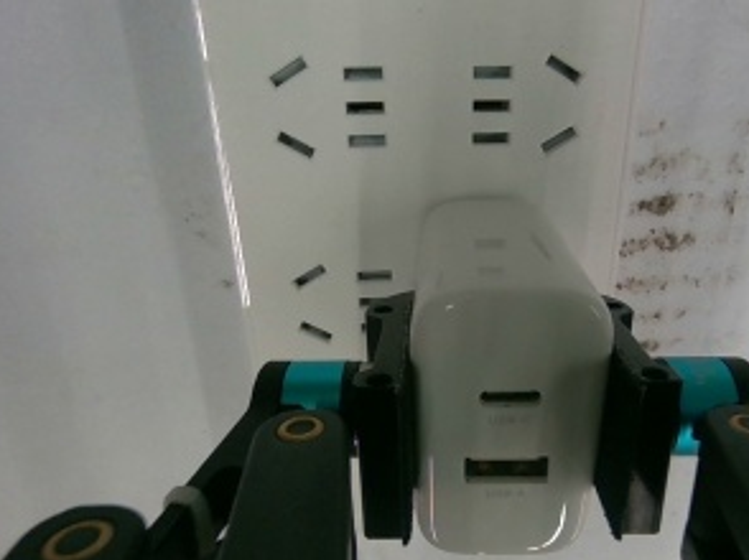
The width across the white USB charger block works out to 27 mm.
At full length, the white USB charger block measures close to 69 mm.
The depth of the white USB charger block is 80 mm.
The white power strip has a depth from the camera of 113 mm.
